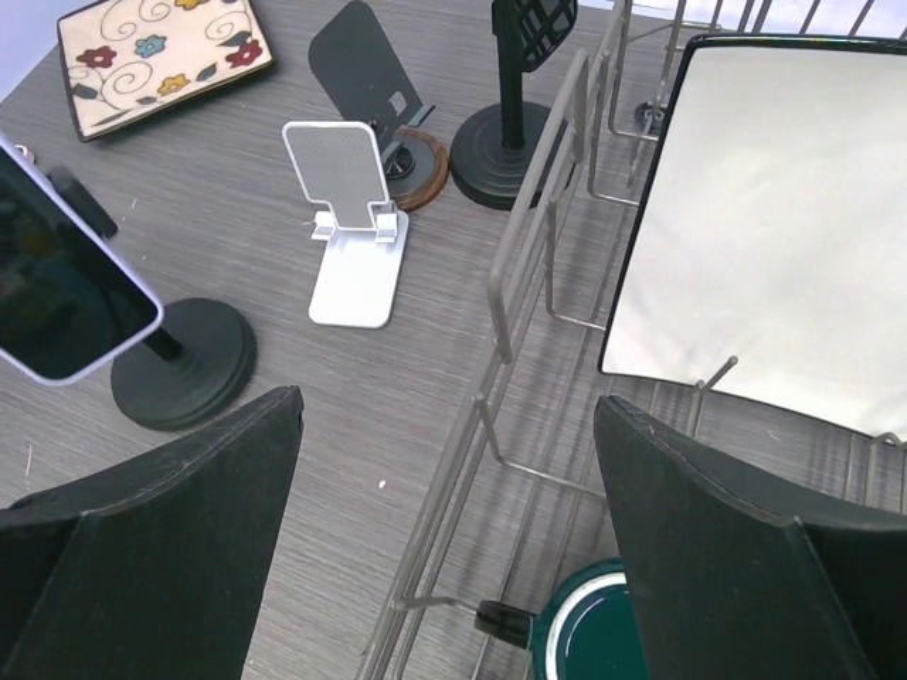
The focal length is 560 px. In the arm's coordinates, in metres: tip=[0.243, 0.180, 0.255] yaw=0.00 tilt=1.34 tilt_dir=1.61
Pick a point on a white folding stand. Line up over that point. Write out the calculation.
White folding stand: at (335, 156)
Spot straight below the gripper: (501, 530)
Offset right in the image ≈ -0.100 m
Offset up in the image ≈ 0.231 m
Image right, in the arm's axes = (cos(yaw), sin(yaw)) = (cos(0.00), sin(0.00)) = (1.000, 0.000)
Image up, in the arm's axes = (-sin(yaw), cos(yaw)) = (0.000, 1.000)
Move = offset right × image right + offset up × image up = -0.100 × (1.000, 0.000) + 0.231 × (0.000, 1.000) = (-0.100, 0.231) m
Goal = tip + move = (0.243, 0.180) + (-0.100, 0.231) = (0.143, 0.411) m
Distance to move = √((-0.100)² + 0.231²) = 0.252 m
Lined up already (within 0.02 m)? 0.252 ≥ 0.02, so no
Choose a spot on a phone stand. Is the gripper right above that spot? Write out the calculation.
Phone stand: at (355, 63)
Spot straight below the gripper: (501, 530)
Offset right in the image ≈ -0.087 m
Offset up in the image ≈ 0.302 m
Image right, in the arm's axes = (cos(yaw), sin(yaw)) = (cos(0.00), sin(0.00)) = (1.000, 0.000)
Image up, in the arm's axes = (-sin(yaw), cos(yaw)) = (0.000, 1.000)
Move = offset right × image right + offset up × image up = -0.087 × (1.000, 0.000) + 0.302 × (0.000, 1.000) = (-0.087, 0.302) m
Goal = tip + move = (0.243, 0.180) + (-0.087, 0.302) = (0.156, 0.482) m
Distance to move = √((-0.087)² + 0.302²) = 0.314 m
Lined up (within 0.02 m)? 0.314 ≥ 0.02, so no
